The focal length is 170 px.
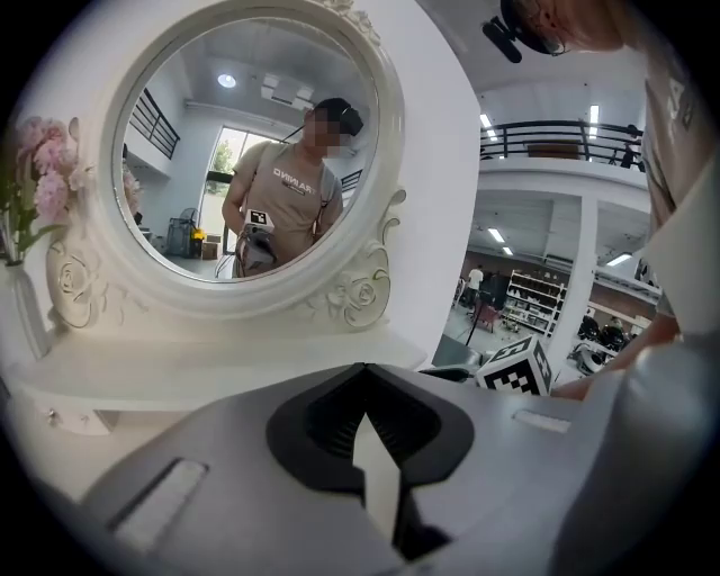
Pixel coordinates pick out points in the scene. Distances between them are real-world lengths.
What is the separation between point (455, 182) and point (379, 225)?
0.446 metres

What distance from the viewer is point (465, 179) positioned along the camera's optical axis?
563 millimetres

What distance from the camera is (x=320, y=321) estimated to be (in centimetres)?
31.1

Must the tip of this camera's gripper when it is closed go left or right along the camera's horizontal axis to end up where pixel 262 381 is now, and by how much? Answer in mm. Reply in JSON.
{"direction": "left", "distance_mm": 135}

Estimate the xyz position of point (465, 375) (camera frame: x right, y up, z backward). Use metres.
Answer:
(0.152, -0.133, -0.209)

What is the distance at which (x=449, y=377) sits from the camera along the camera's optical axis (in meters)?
0.234

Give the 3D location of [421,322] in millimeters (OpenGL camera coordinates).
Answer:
(228, -145, -618)

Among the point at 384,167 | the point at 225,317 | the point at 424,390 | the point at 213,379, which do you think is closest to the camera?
the point at 424,390

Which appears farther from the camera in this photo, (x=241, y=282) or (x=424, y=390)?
(x=241, y=282)

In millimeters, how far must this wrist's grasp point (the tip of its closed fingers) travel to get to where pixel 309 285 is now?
187

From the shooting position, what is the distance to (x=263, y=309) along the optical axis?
23.2 cm

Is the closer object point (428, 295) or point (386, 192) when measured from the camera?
point (386, 192)

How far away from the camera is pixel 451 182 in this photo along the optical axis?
19.86 inches

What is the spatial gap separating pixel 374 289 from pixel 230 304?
0.252 metres

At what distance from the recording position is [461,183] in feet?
1.811

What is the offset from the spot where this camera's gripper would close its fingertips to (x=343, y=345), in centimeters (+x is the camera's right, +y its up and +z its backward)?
(-4.2, -6.5, -20.3)

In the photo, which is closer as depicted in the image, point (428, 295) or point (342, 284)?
point (342, 284)

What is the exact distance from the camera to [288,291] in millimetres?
247

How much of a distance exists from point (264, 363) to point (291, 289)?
11.8cm

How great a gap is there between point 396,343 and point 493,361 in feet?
0.710

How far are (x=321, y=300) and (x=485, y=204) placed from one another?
343.9 cm

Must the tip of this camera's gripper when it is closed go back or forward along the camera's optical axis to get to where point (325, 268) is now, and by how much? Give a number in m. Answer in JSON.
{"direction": "forward", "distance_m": 0.162}

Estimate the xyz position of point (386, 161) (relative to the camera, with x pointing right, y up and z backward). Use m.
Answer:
(0.047, 0.232, -0.277)

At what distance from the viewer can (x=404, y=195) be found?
0.318m

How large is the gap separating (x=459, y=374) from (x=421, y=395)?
0.223 m

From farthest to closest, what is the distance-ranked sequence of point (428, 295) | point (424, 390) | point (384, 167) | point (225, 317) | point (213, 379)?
point (428, 295)
point (384, 167)
point (225, 317)
point (213, 379)
point (424, 390)

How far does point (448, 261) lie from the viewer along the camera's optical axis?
2.052ft
